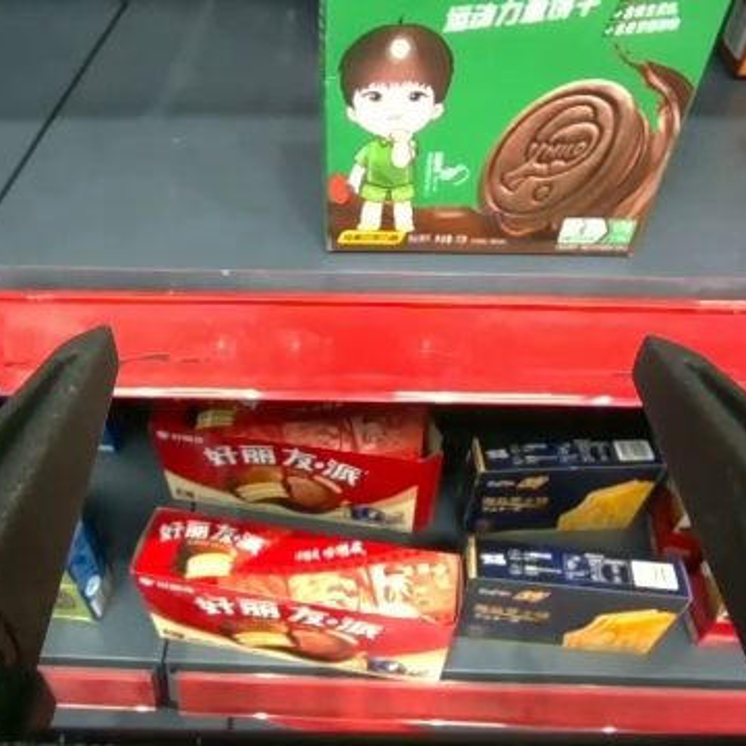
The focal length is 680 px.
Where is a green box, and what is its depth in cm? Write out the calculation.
Position in the image: (504, 94)
Opposite edges: (324, 127), (680, 127)
Size in pixels = 680 - 324 = 356 px
Physical size ≈ 11.0 cm
Depth = focal length · physical size / size in pixels = 680 · 11.0 / 356 = 21.0 cm
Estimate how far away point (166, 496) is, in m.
0.66
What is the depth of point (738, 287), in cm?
23.3
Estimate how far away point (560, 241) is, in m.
0.24
